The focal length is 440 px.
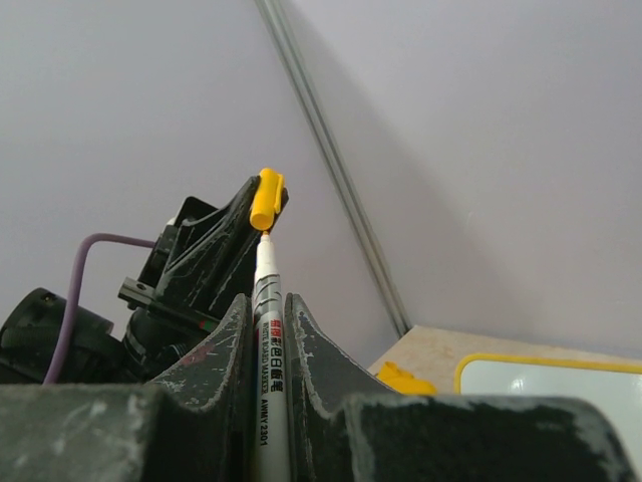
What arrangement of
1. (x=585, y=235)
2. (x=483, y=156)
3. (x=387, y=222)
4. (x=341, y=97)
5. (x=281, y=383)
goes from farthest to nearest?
(x=387, y=222) → (x=341, y=97) → (x=483, y=156) → (x=585, y=235) → (x=281, y=383)

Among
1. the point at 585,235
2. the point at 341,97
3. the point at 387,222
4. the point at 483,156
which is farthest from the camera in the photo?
the point at 387,222

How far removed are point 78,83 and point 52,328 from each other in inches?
21.52

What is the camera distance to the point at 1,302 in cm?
58.9

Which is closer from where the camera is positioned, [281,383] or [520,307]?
[281,383]

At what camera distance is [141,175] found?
0.72 metres

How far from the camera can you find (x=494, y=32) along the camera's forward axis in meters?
0.63

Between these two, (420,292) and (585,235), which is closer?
(585,235)

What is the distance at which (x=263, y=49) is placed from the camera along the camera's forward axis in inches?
34.48

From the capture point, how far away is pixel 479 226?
0.79 meters

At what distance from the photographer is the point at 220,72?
0.82 meters

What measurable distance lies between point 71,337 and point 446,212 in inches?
27.28

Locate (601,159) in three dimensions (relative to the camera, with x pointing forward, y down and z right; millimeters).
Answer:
(606, -109, 372)

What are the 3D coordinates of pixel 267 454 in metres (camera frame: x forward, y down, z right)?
(0.089, 0.044, -0.011)

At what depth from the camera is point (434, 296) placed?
946 mm

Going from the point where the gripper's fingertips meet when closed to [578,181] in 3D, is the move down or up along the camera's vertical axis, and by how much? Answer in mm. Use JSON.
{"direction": "up", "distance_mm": 105}

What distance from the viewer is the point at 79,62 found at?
2.195 ft

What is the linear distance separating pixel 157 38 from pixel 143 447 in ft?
2.80

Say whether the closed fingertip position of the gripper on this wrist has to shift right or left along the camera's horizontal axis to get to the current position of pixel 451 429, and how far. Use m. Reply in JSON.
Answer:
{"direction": "right", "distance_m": 0.026}

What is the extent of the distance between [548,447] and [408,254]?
0.93 meters

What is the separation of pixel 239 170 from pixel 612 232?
61.1 cm

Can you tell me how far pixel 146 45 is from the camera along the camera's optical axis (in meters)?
0.73

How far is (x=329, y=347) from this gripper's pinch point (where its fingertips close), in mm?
55

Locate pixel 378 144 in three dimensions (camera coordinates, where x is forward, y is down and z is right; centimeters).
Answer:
(87.2, -19.1, 11.2)

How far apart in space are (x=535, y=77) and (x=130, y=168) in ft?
2.06

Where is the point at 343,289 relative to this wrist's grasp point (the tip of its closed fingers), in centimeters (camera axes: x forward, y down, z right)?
(82.0, 8.6, 6.4)

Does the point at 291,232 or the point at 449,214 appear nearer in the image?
the point at 449,214
